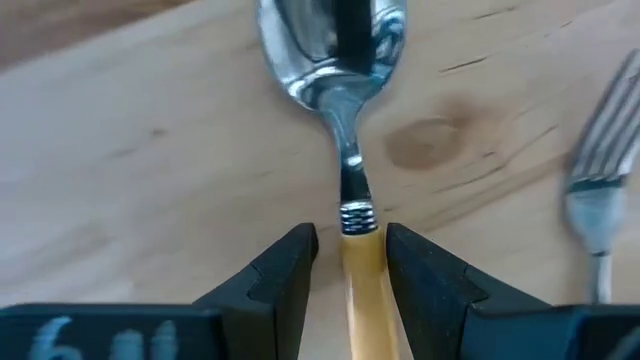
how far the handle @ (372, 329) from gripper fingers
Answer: The handle @ (372, 329) sits 29mm from the gripper's fingertips.
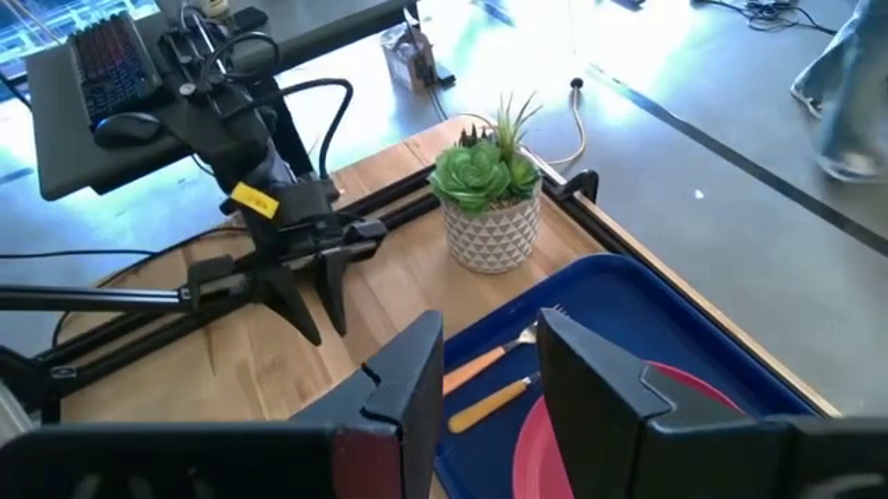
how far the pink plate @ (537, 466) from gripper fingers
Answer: The pink plate @ (537, 466) sits 408mm from the gripper's fingertips.
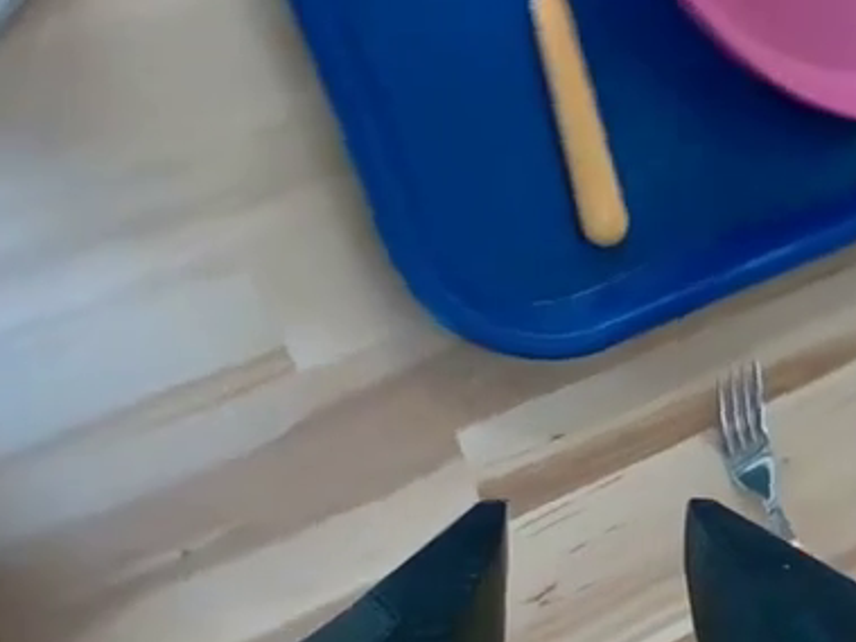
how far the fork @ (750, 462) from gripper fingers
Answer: The fork @ (750, 462) sits 250mm from the gripper's fingertips.
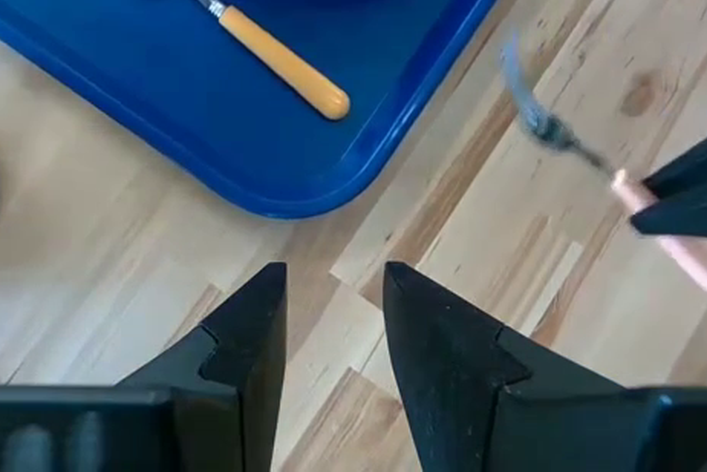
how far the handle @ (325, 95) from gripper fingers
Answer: The handle @ (325, 95) sits 217mm from the gripper's fingertips.
